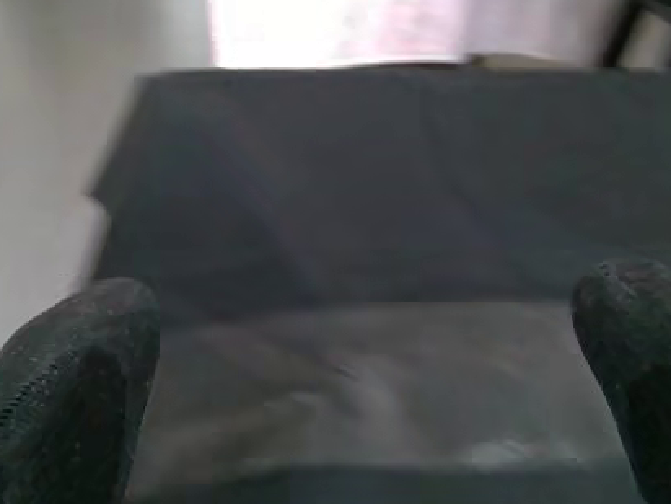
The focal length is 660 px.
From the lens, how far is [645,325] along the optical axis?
0.273 ft

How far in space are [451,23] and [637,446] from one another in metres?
0.855

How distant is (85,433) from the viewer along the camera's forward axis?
0.245 feet

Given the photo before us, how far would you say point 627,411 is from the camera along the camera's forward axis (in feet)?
0.286

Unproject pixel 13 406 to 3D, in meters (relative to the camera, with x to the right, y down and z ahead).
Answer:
(-0.032, 0.015, 0.066)

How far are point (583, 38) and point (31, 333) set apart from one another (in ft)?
3.089

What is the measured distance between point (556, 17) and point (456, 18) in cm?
13.3

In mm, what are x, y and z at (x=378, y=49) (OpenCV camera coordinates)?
(58, -271, 883)

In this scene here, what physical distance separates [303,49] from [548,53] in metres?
0.334

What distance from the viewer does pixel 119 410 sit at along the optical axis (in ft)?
0.275

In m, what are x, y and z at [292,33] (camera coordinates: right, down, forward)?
(-0.057, -0.287, 0.859)

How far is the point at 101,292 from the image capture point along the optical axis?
9.0cm

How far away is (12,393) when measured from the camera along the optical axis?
0.221 ft

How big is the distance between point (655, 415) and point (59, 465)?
0.224 ft

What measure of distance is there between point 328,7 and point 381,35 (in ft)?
0.266

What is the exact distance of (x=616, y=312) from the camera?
89 millimetres

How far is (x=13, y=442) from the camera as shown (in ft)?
0.209

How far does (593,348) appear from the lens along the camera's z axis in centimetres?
9.5
